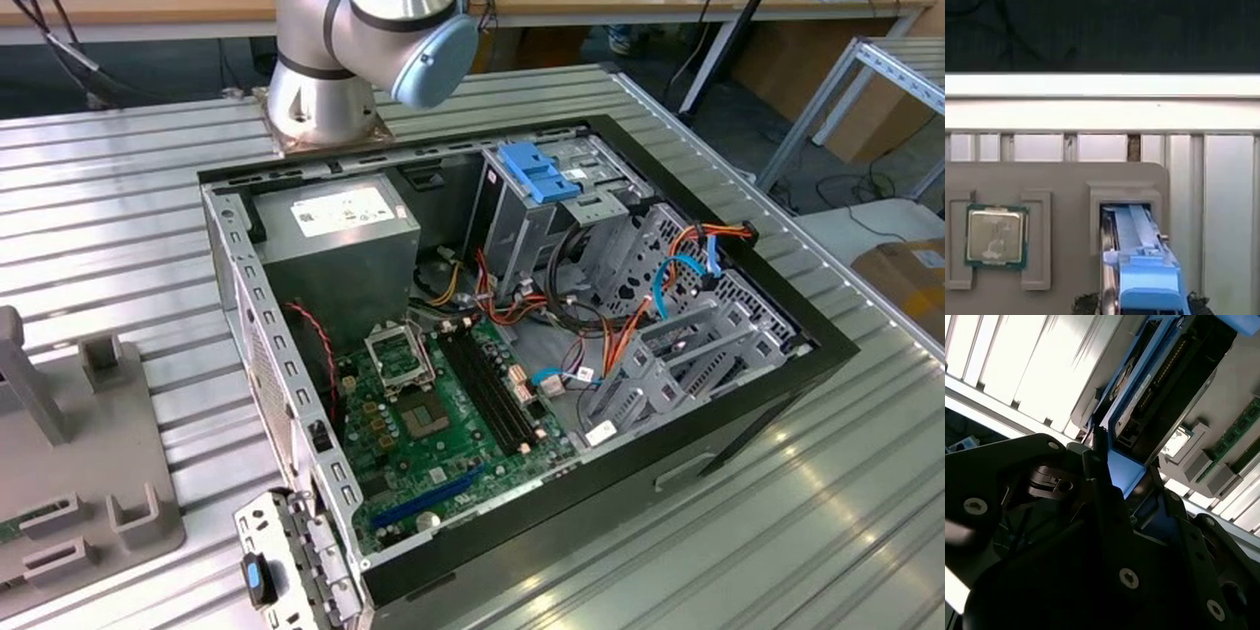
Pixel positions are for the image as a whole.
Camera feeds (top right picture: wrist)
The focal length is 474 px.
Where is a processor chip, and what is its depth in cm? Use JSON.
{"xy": [997, 237], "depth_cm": 27.7}
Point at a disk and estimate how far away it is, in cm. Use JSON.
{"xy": [1137, 245], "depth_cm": 17.2}
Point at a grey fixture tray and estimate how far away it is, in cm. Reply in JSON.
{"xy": [1079, 180], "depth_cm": 29.0}
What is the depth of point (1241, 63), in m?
1.114
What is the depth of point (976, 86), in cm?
29.4
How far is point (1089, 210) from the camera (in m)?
0.288
